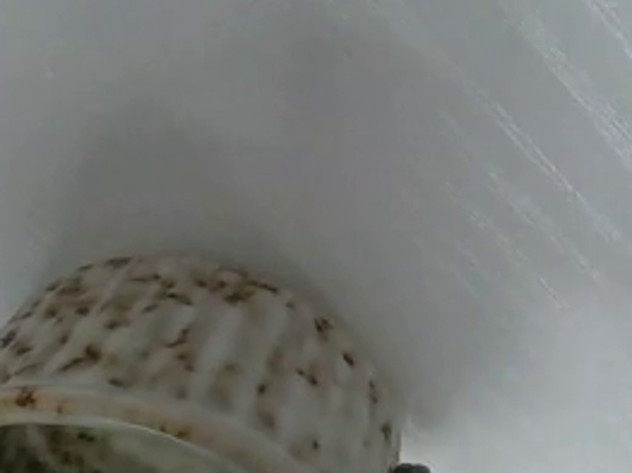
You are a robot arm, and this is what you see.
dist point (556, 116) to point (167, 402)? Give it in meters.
0.061 meters
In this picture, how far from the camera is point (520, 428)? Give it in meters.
0.146 meters
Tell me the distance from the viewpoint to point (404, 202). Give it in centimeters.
13.1 centimeters
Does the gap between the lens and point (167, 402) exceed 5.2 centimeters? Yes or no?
Yes
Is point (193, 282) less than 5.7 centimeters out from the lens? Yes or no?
No
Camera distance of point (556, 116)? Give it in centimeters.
12.2 centimeters
